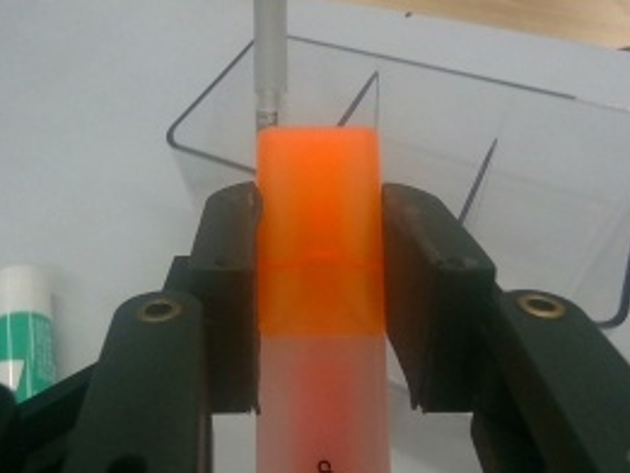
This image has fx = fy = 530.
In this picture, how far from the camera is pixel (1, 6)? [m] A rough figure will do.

0.42m

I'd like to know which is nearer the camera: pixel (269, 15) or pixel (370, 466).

pixel (370, 466)

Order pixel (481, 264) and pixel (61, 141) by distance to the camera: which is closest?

pixel (481, 264)

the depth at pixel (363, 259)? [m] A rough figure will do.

0.09m

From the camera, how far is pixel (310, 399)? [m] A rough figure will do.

0.09m

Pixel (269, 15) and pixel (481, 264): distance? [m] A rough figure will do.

0.12m

